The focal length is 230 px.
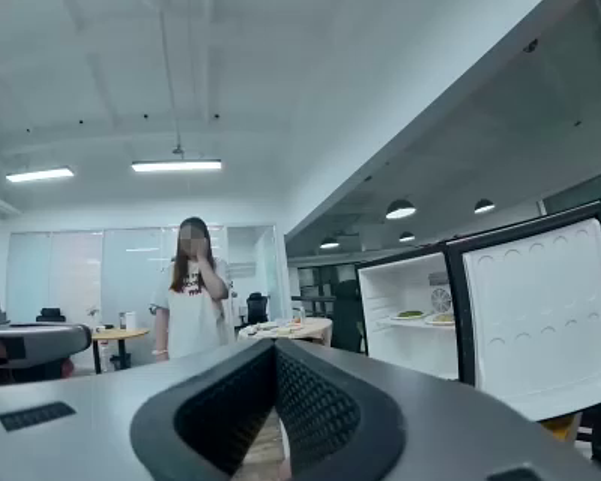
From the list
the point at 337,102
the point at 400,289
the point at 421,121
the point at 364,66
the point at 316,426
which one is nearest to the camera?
the point at 316,426

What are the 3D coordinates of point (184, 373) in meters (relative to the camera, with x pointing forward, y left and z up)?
(0.071, 0.042, -0.050)

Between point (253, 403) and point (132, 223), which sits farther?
point (132, 223)

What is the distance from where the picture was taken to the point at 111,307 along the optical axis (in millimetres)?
3025

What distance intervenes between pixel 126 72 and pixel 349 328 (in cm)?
377.6

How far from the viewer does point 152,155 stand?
3475 mm

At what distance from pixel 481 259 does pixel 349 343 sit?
1529 mm

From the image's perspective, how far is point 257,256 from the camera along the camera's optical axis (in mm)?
4599

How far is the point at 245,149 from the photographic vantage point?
3.953m

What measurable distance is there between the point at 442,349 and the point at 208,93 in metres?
3.556

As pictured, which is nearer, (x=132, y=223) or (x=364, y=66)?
(x=364, y=66)

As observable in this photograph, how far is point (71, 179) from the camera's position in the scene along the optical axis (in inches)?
118.81

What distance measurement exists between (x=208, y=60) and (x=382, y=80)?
6.763 ft

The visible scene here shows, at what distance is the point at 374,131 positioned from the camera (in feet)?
5.861

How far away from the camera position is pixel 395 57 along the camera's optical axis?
1.405 m

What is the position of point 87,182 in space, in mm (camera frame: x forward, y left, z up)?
(3166, 3996, 1074)

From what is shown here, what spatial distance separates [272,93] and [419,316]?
3282 millimetres

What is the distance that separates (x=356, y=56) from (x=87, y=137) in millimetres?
4219

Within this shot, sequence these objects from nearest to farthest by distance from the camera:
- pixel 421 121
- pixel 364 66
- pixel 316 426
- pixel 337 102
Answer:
pixel 316 426
pixel 421 121
pixel 364 66
pixel 337 102

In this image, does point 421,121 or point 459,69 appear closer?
point 459,69

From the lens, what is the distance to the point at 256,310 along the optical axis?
4.642 meters

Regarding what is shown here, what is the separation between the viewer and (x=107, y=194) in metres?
3.311

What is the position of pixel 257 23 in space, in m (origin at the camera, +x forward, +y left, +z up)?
(1.846, 0.410, 2.358)
